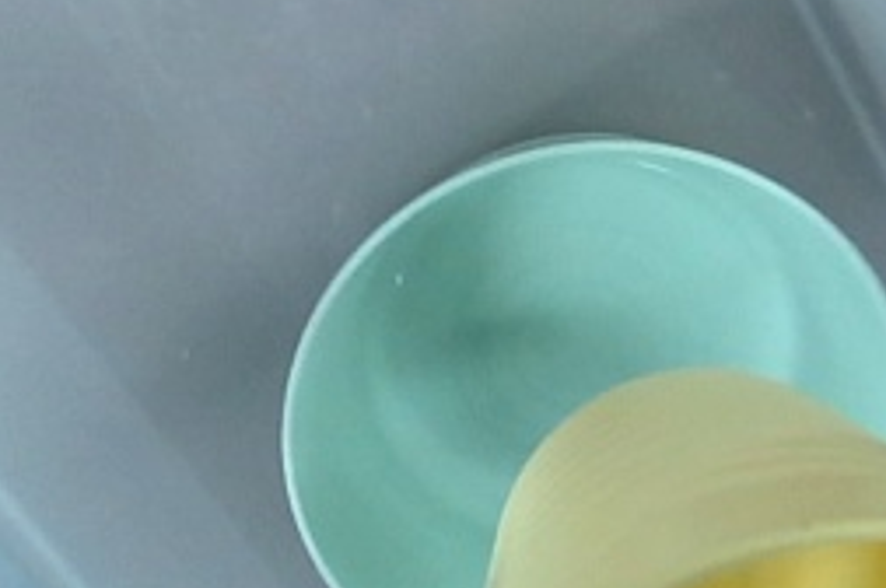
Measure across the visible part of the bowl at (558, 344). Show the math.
Physical size ≈ 11.3 cm
Edge pixels: (283, 469), (852, 242)
Size in the image = √((852 - 283)² + (469 - 242)²) = 613 px
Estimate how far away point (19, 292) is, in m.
0.288
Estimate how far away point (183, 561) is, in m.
0.313
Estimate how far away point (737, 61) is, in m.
0.283
